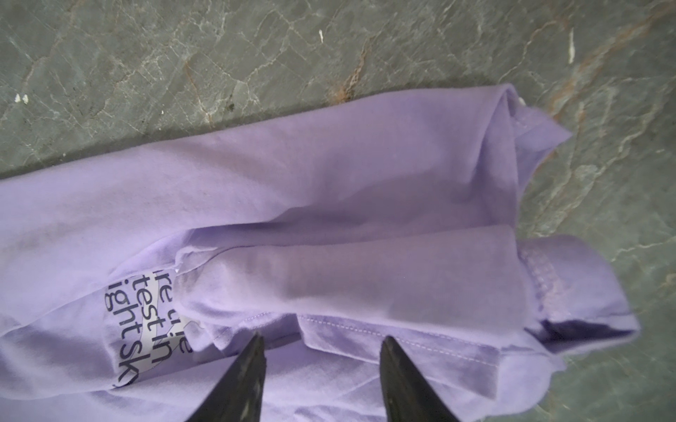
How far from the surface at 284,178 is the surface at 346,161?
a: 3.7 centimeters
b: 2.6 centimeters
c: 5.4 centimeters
a
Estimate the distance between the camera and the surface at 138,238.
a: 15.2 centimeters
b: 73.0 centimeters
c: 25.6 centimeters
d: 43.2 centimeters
a
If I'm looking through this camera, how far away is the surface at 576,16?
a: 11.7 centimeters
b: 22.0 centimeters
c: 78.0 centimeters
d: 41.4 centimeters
a
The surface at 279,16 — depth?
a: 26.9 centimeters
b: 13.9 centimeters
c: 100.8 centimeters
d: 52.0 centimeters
b
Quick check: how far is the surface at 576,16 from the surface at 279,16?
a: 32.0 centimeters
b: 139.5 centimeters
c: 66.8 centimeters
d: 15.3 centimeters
d
